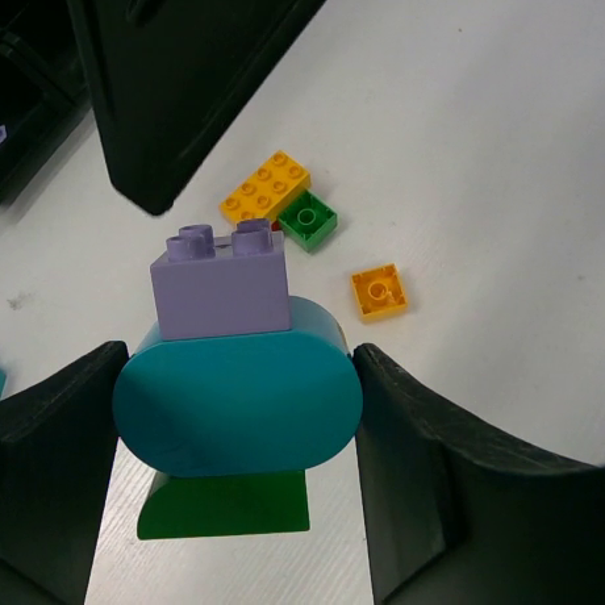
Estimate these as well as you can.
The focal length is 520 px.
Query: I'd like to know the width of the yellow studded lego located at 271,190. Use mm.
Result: 35 mm.
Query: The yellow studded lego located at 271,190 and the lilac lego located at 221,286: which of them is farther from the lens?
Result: The yellow studded lego.
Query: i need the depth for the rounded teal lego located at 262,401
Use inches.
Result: 4.9 in.
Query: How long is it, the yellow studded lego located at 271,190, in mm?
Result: 63 mm.
